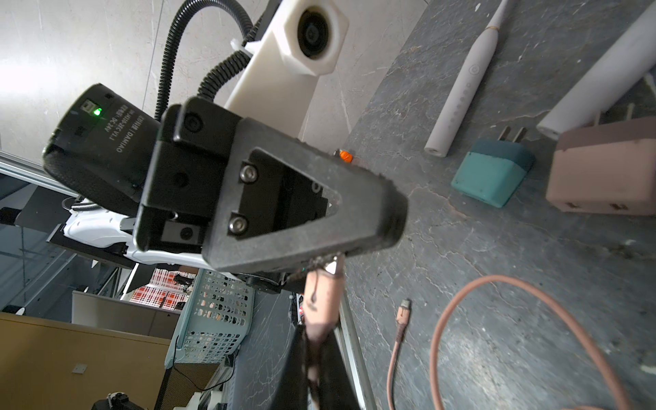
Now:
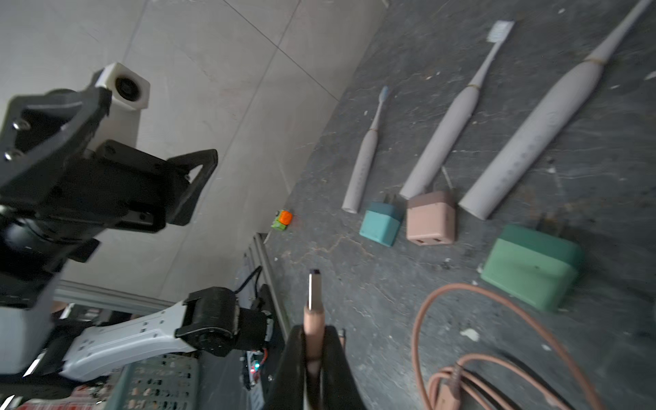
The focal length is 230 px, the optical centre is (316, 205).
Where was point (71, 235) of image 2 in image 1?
moved
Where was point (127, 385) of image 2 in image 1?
[197, 297]
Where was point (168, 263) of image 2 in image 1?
hidden
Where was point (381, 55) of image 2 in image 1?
out of view
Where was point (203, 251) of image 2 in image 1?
hidden
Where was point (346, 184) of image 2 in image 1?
[432, 117]
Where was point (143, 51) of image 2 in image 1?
out of view
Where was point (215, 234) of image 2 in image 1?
hidden
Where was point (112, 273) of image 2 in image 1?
hidden
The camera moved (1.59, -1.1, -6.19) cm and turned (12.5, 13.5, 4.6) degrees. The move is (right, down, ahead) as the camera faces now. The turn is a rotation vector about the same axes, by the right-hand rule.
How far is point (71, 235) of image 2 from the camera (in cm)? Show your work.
In image 1: it moved, so can't triangulate
Estimated depth ~ 16.6 cm
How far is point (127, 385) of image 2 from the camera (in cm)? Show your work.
In image 1: (197, 297)
Lens distortion: small, but non-square pixels can throw off triangulation
Estimated depth ~ 50.9 cm
